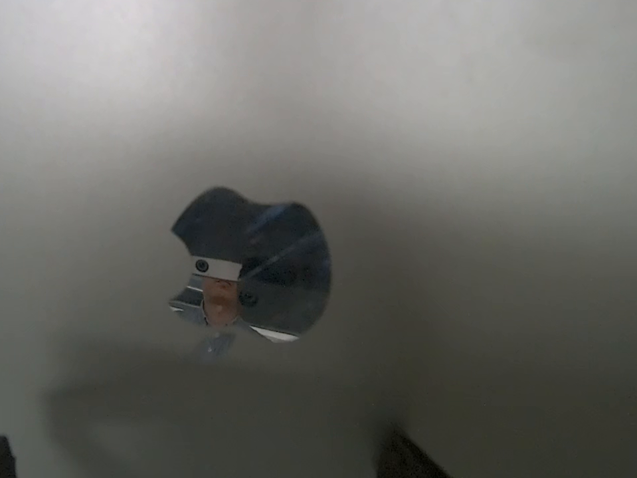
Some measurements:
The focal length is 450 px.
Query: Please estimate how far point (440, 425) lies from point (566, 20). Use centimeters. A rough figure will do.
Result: 7cm.
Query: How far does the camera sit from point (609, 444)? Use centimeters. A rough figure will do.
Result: 11cm.
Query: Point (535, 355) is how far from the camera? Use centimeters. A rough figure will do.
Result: 10cm.
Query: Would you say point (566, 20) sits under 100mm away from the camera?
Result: Yes.
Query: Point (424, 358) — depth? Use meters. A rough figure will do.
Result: 0.10m.
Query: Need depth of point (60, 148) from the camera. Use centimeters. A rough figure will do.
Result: 7cm.
